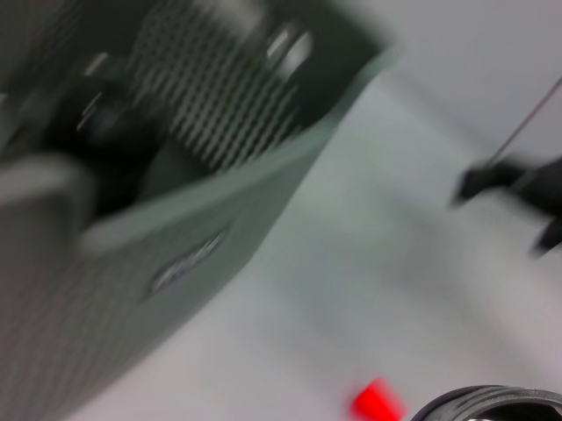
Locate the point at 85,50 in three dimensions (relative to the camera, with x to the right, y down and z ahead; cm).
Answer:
(-15.9, -13.8, 45.2)

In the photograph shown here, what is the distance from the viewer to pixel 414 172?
931mm

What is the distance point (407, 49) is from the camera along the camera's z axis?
0.907 metres

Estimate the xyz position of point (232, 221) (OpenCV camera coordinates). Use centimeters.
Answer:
(-2.5, 0.4, 30.5)

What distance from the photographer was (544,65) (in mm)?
824

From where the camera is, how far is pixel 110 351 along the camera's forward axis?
0.269m

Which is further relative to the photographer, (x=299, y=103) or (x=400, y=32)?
(x=400, y=32)

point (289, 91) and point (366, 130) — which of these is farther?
point (366, 130)

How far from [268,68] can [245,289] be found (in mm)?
193

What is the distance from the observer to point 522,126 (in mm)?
860

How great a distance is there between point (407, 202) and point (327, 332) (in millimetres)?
381

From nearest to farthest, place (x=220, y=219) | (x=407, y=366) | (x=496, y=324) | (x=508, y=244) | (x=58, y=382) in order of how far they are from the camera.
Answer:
(x=58, y=382) → (x=220, y=219) → (x=407, y=366) → (x=496, y=324) → (x=508, y=244)

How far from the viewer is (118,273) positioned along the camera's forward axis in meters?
0.218

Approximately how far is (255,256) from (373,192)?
0.314 m

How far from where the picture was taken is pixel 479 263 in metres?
0.755

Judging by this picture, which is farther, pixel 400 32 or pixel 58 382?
pixel 400 32

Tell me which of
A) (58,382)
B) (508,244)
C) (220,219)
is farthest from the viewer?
(508,244)

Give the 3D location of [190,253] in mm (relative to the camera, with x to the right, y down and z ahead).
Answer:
(-44, 21, 274)

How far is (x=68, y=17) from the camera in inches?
17.15

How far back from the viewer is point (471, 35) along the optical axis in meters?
0.857

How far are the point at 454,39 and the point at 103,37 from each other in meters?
0.619

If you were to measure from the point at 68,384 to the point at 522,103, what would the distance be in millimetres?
815

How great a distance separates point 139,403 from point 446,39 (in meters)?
0.761
